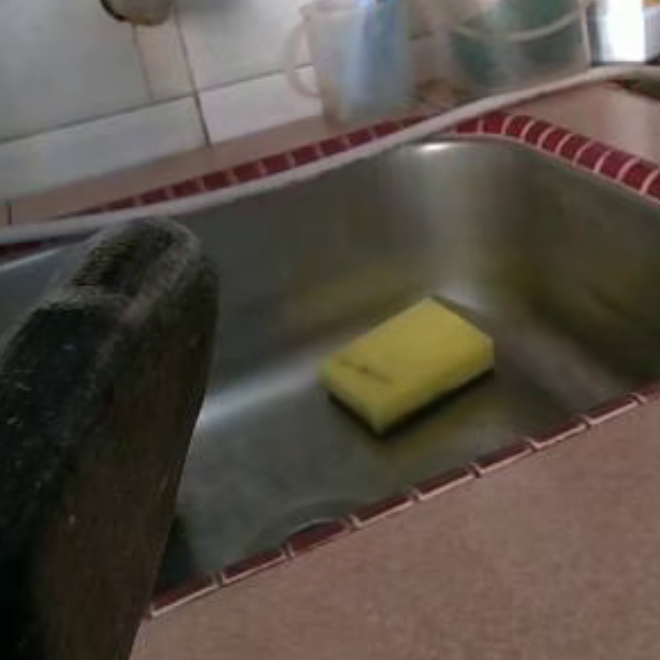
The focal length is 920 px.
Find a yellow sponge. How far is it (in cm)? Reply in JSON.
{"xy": [420, 354], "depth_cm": 57.8}
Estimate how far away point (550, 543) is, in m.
0.238
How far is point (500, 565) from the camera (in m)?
0.233
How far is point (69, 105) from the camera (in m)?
0.585
